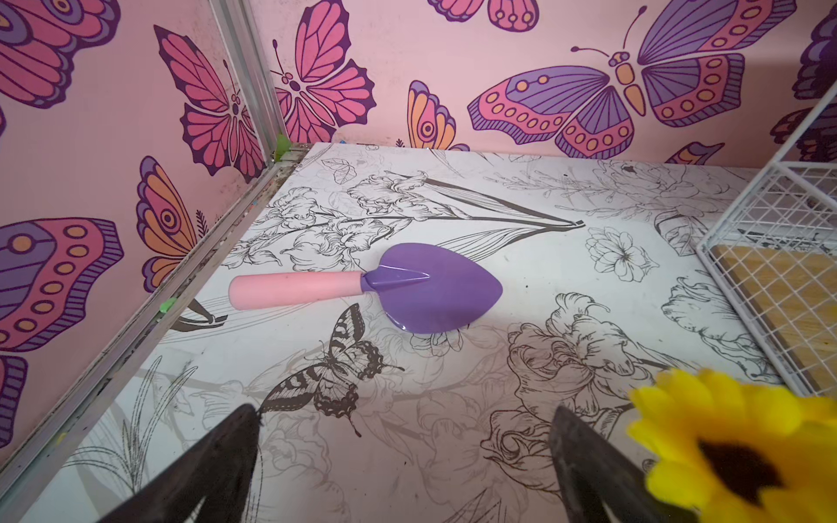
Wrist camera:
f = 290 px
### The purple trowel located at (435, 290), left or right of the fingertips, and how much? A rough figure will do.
right by 2cm

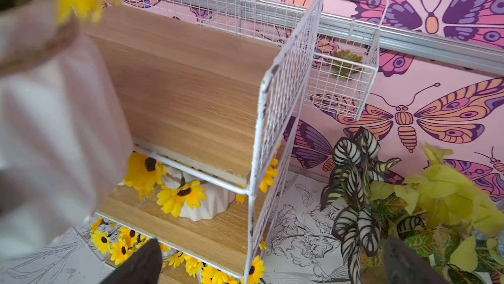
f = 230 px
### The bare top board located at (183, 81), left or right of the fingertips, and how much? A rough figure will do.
left by 8cm

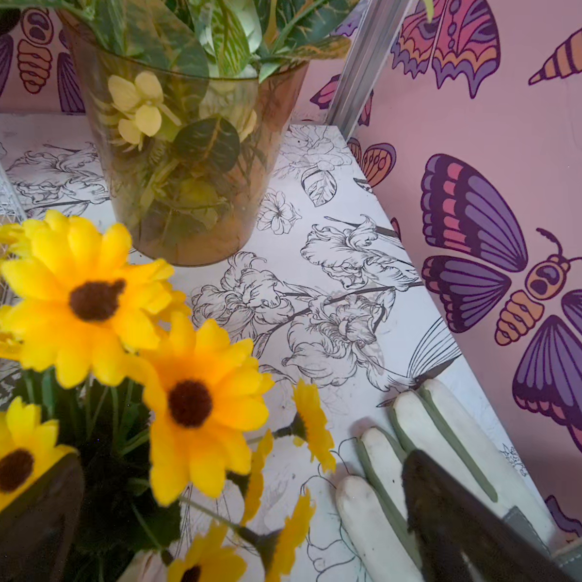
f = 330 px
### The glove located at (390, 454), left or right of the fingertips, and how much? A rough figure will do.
right by 10cm

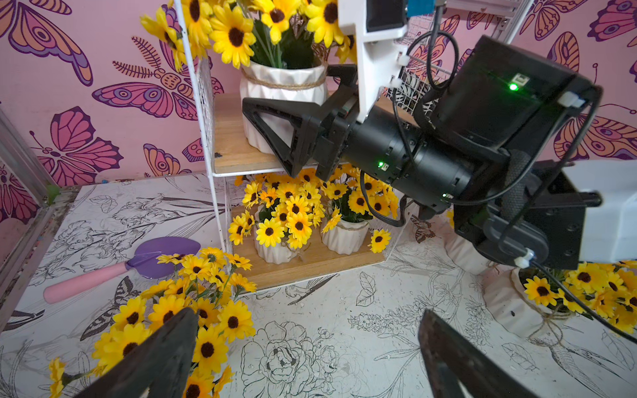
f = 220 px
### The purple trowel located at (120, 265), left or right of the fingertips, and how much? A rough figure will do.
left by 31cm

